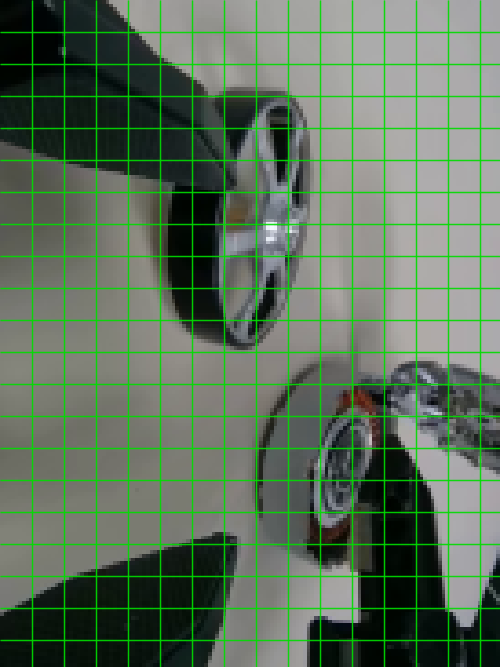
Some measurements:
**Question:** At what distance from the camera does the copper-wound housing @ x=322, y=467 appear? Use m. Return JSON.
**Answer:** {"value_m": 0.228}

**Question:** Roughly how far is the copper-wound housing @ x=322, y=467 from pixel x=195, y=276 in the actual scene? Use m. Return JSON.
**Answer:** {"value_m": 0.123}

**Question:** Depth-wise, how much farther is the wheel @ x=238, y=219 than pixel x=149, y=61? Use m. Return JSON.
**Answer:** {"value_m": 0.088}

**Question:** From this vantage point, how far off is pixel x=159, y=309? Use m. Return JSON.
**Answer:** {"value_m": 0.167}

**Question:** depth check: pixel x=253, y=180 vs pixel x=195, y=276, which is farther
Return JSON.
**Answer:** {"value": "pixel x=253, y=180"}

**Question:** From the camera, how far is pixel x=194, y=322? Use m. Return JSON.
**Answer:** {"value_m": 0.158}

